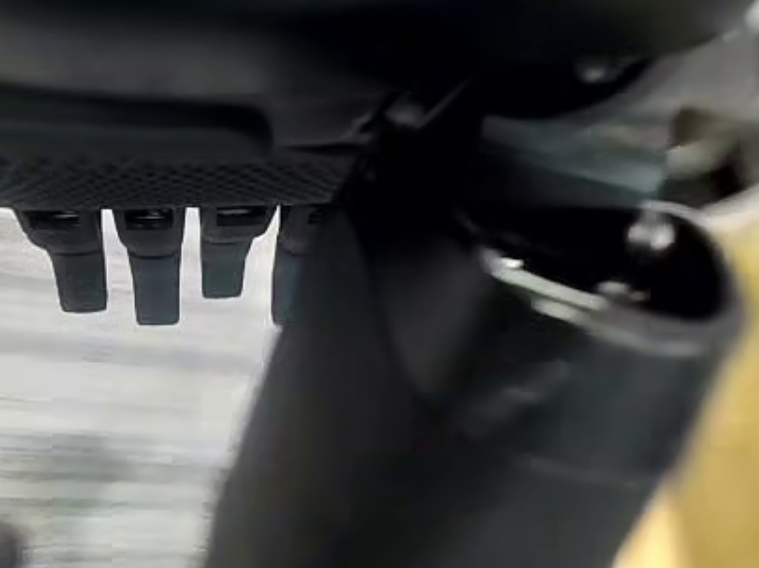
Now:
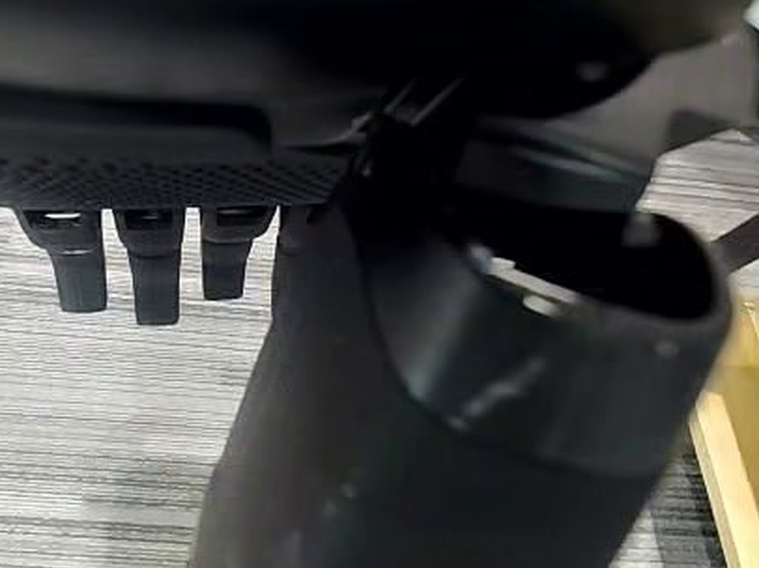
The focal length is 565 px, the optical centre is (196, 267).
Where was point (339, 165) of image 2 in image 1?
on the gripper
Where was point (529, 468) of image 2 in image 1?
on the gripper
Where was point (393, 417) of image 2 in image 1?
on the gripper
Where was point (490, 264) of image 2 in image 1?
on the gripper
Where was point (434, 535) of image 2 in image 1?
on the gripper
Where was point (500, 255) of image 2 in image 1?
on the gripper
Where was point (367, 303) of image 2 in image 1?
on the gripper
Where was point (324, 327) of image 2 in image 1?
on the gripper
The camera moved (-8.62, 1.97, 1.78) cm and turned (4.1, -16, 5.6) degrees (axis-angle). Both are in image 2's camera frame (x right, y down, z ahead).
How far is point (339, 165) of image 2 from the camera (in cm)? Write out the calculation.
Match in image 1: it moves with the camera, so can't triangulate
Depth ≈ 7.6 cm
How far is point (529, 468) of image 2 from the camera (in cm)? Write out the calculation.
Match in image 1: it moves with the camera, so can't triangulate
Depth ≈ 5.4 cm
